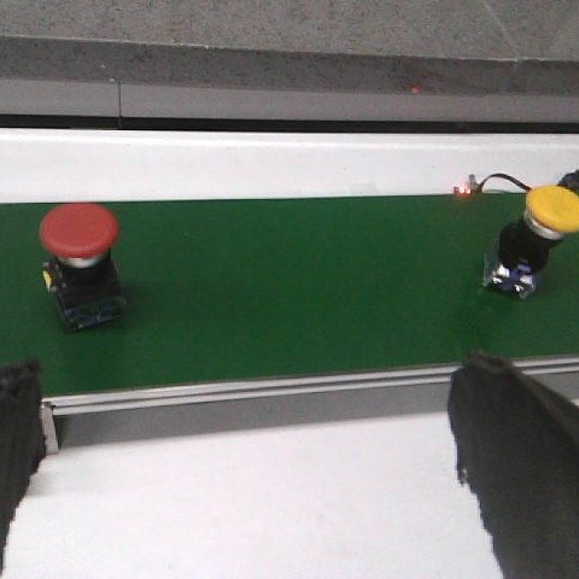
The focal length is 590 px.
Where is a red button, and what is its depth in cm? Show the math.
Pixel: (77, 229)
Edge pixels: (40, 230), (117, 230)
Size in pixels = 117 − 40 = 77 px
Actual size ≈ 3.8 cm
Depth = focal length × actual size ÷ size in pixels = 590 × 3.8 ÷ 77 = 29.1 cm
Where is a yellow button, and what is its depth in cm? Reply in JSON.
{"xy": [555, 205], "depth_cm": 36.0}
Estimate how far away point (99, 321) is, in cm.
34.8
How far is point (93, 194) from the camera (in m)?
0.507
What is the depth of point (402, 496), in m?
0.381
